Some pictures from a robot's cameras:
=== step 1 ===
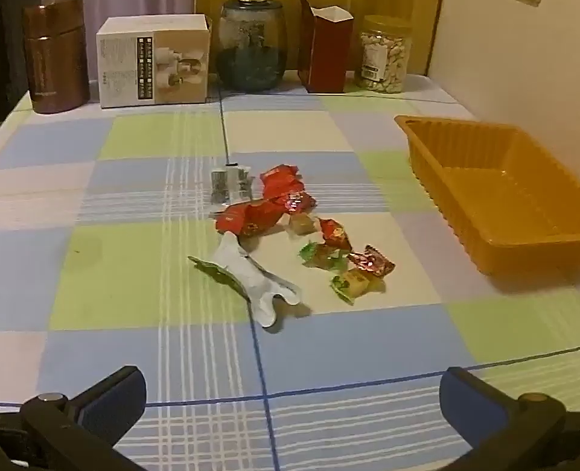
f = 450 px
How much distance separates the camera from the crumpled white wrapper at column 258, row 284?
Approximately 37.8 centimeters

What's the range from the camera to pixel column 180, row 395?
Approximately 30.8 centimeters

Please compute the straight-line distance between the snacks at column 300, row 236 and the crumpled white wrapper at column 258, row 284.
Approximately 10.4 centimeters

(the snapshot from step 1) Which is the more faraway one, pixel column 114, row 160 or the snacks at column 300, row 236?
Pixel column 114, row 160

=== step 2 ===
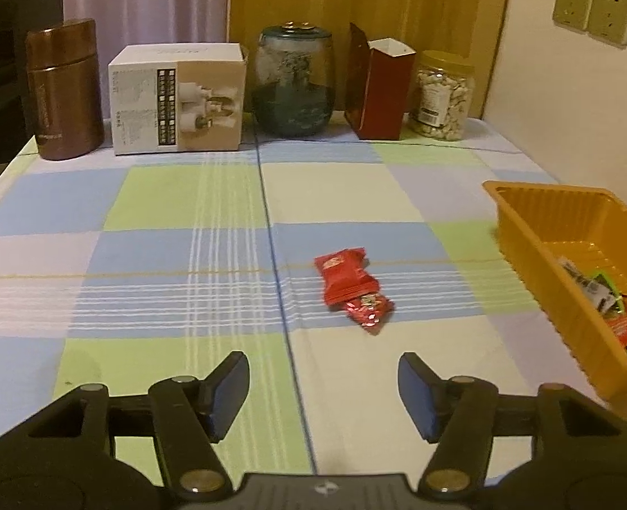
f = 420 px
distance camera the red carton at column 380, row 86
Approximately 58.0 centimeters

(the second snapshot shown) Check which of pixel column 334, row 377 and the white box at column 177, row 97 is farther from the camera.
The white box at column 177, row 97

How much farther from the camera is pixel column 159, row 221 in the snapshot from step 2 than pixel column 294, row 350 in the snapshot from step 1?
7.8 centimeters

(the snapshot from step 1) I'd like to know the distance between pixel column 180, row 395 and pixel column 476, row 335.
Approximately 25.5 centimeters

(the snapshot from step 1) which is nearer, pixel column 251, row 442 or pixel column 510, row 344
Pixel column 251, row 442

